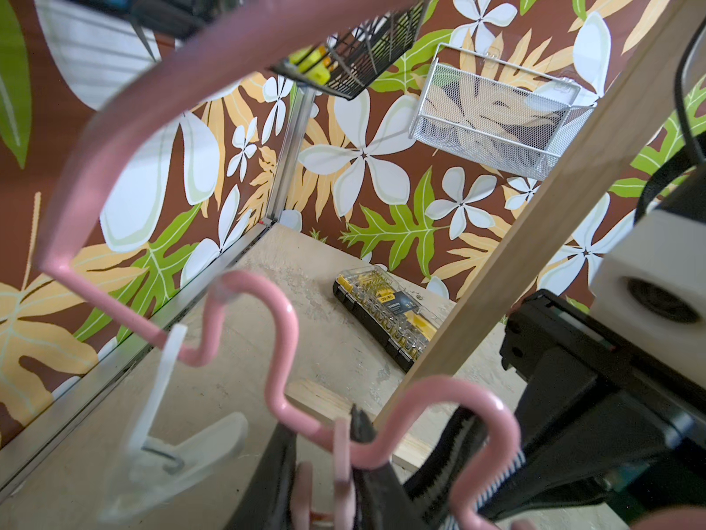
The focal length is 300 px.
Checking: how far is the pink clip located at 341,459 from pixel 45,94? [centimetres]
22.7 centimetres
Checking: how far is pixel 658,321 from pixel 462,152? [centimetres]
57.3 centimetres
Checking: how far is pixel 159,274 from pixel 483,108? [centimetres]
60.6 centimetres
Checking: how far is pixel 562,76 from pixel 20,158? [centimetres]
72.4 centimetres
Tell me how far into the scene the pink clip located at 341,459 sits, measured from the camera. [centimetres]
7.3 centimetres
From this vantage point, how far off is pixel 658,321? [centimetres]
10.1 centimetres
